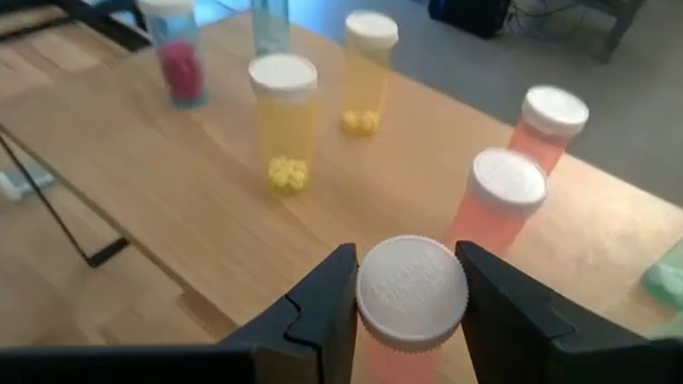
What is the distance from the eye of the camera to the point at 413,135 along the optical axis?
244 millimetres

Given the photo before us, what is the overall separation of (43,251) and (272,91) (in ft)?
0.96

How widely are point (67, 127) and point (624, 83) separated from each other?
2763mm

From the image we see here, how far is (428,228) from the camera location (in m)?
0.20

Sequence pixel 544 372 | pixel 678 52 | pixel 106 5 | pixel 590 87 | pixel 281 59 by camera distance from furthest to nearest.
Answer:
pixel 678 52
pixel 590 87
pixel 106 5
pixel 281 59
pixel 544 372

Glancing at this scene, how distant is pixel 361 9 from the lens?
264.9cm

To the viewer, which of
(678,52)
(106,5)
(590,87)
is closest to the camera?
(106,5)

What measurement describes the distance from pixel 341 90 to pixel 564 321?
22.8 cm

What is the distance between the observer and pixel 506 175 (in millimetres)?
131

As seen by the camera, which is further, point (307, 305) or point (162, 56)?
point (162, 56)

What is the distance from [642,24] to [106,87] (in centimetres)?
368.9

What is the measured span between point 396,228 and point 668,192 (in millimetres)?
1996

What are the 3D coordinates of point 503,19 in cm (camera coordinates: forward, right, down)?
(247.6, 102.2, -108.5)

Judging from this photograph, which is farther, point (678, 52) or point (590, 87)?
point (678, 52)

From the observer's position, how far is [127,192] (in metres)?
0.20

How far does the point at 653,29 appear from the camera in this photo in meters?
2.79

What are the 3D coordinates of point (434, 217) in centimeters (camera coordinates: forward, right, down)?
(20.1, 4.7, 1.3)

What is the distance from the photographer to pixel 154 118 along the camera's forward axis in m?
0.23

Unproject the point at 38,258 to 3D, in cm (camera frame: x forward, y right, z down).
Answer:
(33.7, -23.7, 5.2)

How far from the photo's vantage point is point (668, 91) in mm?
2218

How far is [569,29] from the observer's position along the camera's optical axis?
8.755 ft

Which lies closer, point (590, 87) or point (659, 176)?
point (659, 176)

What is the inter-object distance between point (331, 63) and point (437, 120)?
0.290 ft
